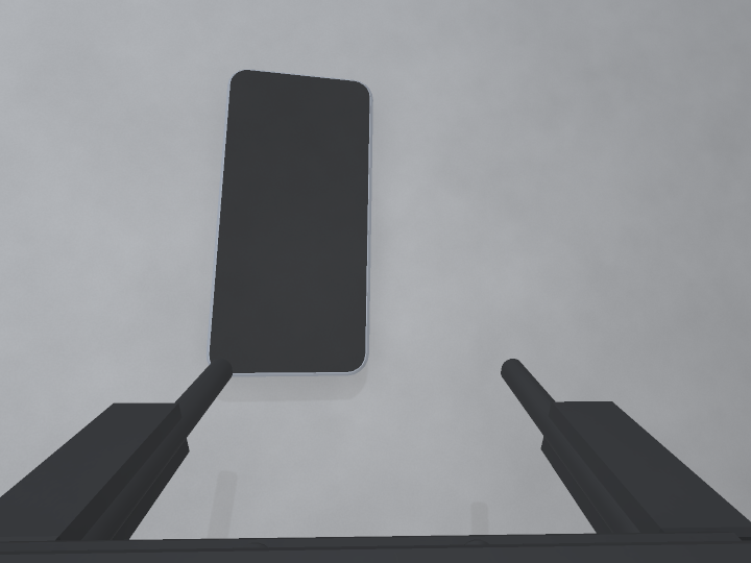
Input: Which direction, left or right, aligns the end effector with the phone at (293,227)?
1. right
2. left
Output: 2
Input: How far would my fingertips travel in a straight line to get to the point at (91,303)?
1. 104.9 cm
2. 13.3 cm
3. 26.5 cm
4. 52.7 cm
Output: 2
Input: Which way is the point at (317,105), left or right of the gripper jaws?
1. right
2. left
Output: 2
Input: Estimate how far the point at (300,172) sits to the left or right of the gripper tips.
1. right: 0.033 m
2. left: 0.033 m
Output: 2
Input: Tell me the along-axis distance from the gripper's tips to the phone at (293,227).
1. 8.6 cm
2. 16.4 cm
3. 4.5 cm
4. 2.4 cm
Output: 3
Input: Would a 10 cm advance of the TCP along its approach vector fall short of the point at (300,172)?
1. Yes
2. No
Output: 2
